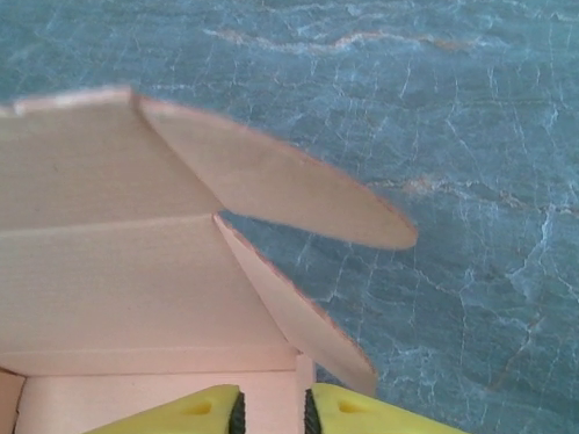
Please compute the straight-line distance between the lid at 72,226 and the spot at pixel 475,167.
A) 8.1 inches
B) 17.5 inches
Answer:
A)
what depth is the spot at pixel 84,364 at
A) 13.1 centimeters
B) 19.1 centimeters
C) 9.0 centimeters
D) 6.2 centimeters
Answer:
B)
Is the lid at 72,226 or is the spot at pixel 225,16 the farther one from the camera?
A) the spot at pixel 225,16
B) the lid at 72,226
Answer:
A)
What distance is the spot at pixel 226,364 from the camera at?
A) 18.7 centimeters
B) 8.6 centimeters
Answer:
A)
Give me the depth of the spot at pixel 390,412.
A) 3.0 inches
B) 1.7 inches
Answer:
A)
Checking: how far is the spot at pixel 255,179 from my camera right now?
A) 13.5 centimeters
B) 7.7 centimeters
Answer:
B)
